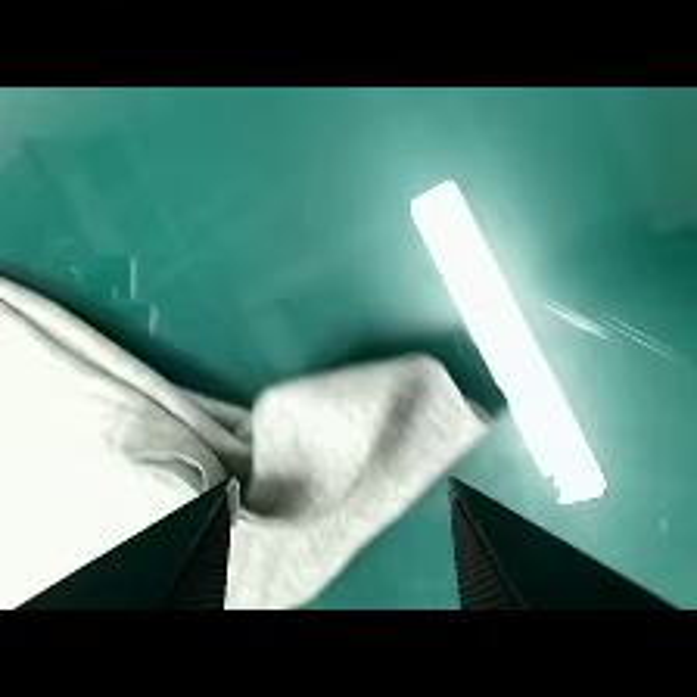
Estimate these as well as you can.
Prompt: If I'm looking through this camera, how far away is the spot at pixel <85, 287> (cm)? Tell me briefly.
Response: 33.8 centimeters from the camera.

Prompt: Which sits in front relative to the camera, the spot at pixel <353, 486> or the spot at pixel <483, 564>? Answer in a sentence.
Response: Pretty sure it's the spot at pixel <483, 564>.

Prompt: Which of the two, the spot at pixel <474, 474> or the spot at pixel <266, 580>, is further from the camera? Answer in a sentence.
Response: The spot at pixel <266, 580> is the more distant one.

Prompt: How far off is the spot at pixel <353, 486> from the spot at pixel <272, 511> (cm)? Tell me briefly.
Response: 4.2 centimeters

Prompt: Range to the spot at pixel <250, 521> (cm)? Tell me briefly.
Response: Somewhere near 30.6 centimeters.

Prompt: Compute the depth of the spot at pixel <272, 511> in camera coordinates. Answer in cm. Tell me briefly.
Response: 30.2 centimeters or so.

